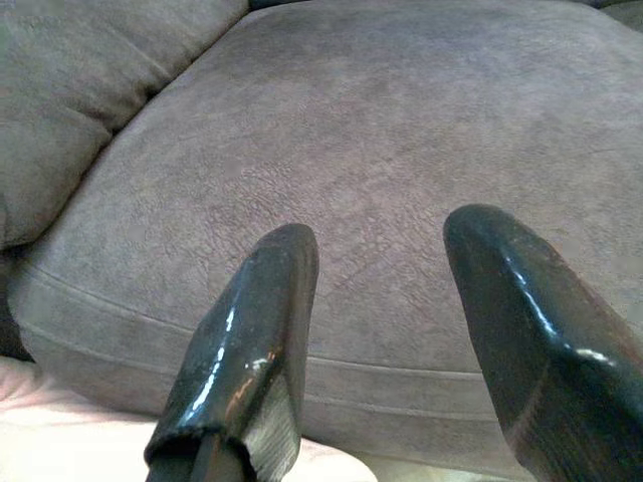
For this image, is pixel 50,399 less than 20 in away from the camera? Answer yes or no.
yes
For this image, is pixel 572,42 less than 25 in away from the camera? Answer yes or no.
yes
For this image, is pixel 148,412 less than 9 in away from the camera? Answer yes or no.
no
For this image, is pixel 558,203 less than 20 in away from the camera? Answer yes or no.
yes
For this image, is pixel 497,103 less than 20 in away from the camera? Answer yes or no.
yes
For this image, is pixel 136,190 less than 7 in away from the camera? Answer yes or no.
no
